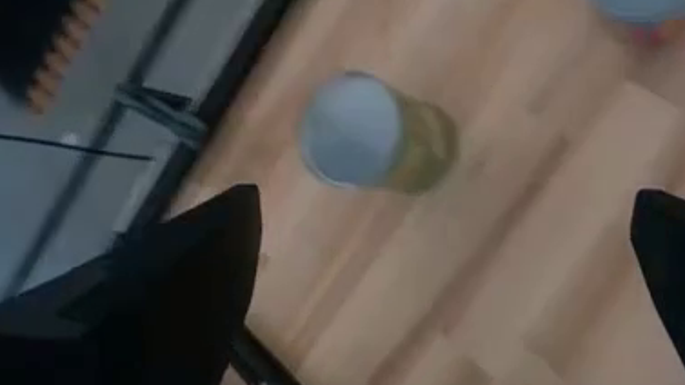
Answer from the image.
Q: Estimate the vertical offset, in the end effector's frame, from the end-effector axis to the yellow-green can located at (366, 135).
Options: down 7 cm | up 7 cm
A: down 7 cm
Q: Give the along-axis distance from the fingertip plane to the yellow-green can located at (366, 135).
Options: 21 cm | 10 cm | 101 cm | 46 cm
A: 21 cm
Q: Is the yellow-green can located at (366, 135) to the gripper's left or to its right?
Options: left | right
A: left
